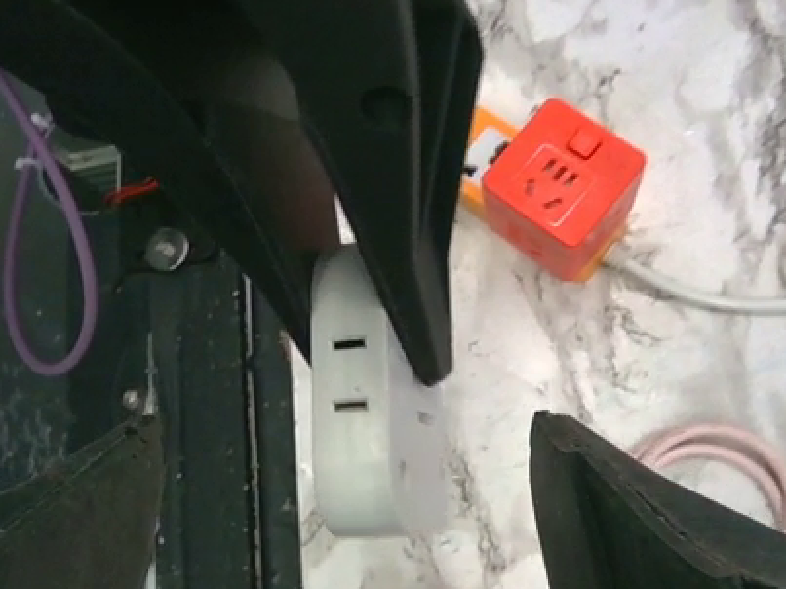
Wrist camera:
1. If you read the photo like a line of Hebrew text, does the red cube socket located at (562,186) come after or before the middle?
[A] before [B] after
A
2. Ranked by vertical place in the image, with rank 1 nearest the top edge, which of the red cube socket located at (562,186) or the white plug located at (381,482) has the lower-numbered rank?
[A] the red cube socket [B] the white plug
A
3. Which side of the red cube socket located at (562,186), left or right from the camera's view, is nearer to the white plug located at (381,482) for a hand to reach in?
[A] left [B] right
A
4. Cropping in from just one edge, from which edge, bottom or top, would the red cube socket located at (562,186) survive longer than the white plug located at (381,482)?
[A] bottom [B] top
A
